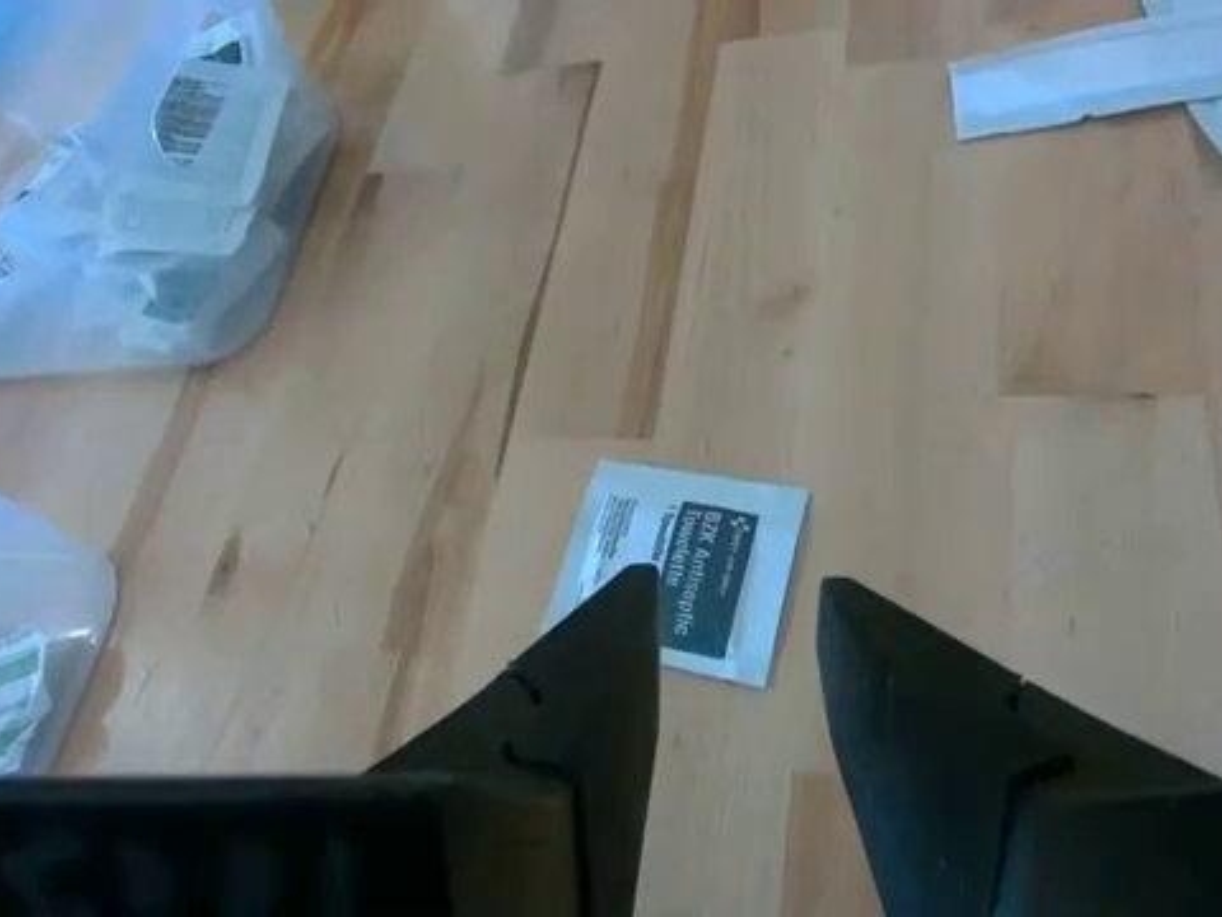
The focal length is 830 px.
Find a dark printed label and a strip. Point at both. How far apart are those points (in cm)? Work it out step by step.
Dark printed label: pixel (711, 533), depth ≈ 20.6 cm
Strip: pixel (1174, 59), depth ≈ 22.8 cm
Gap across the image ≈ 18.5 cm
Depth gap = 22.8 - 20.6 = 2.2 cm
Total distance = √(gap across the image² + depth gap²) = √(18.5² + 2.2²) = 18.6 cm
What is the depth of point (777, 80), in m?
0.269
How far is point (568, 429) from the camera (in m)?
0.232
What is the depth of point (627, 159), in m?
0.272
